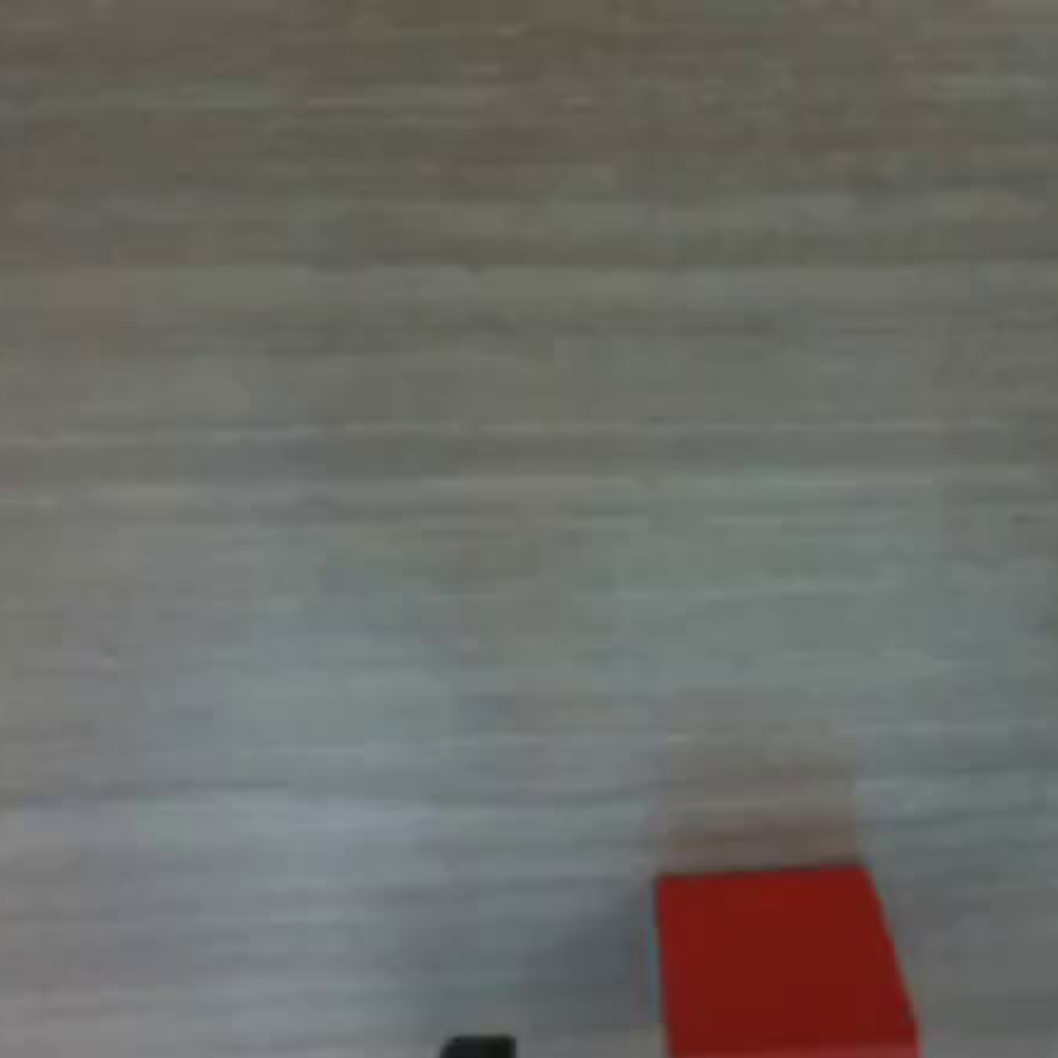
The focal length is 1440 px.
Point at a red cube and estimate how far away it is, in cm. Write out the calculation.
Pixel: (784, 995)
Edge pixels: (663, 1012), (906, 998)
Apparent span = √((906 − 663)² + (1012 − 998)²) = 243 px
Real span ≈ 2.5 cm
Distance = focal length × real span ÷ apparent span = 1440 × 2.5 ÷ 243 = 14.8 cm
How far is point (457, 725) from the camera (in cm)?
15.6
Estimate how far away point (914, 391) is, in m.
0.14
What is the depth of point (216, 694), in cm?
15.3
